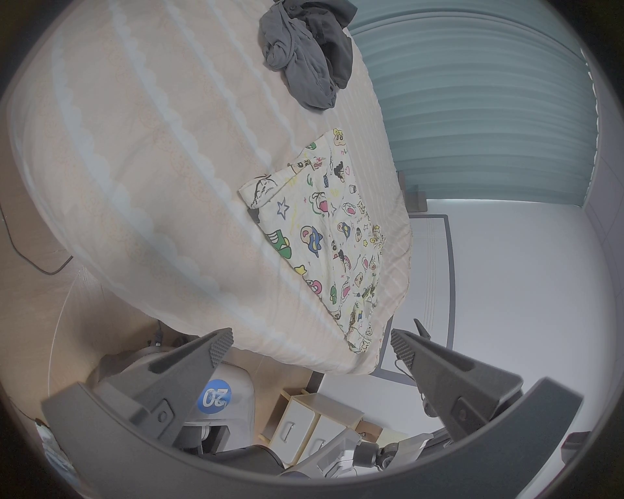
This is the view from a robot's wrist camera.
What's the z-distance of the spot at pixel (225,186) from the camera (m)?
Approx. 0.157 metres.
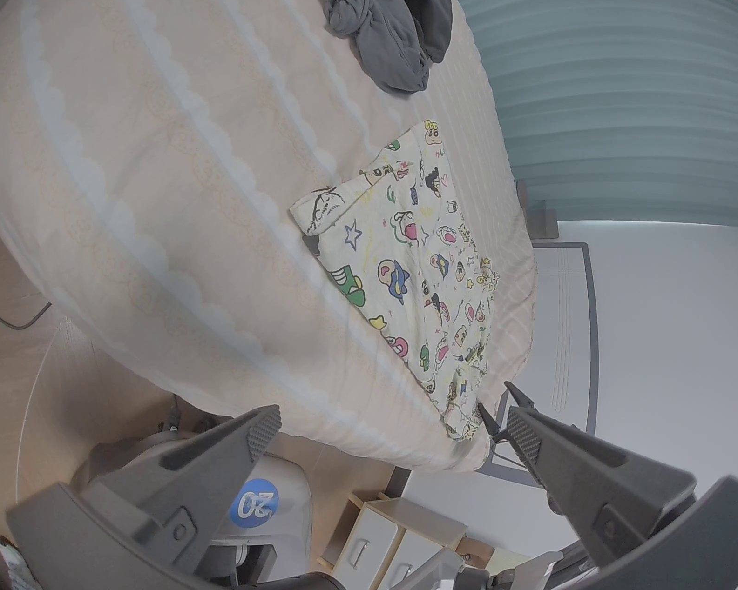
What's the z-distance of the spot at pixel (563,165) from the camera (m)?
Approx. 1.171 metres.
